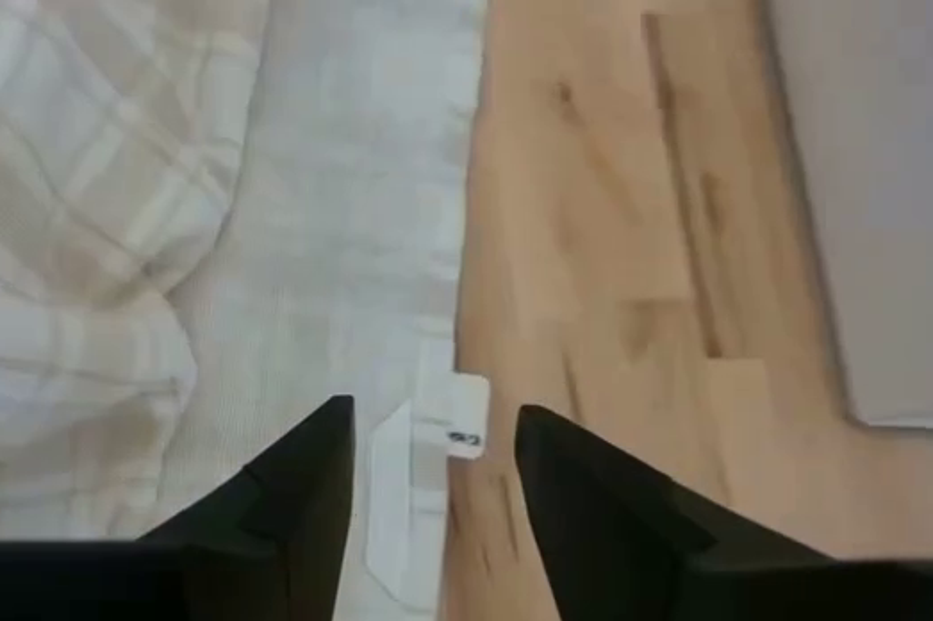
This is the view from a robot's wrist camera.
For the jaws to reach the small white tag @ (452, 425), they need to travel 0.8 inches right, 3.1 inches down and 5.1 inches forward.
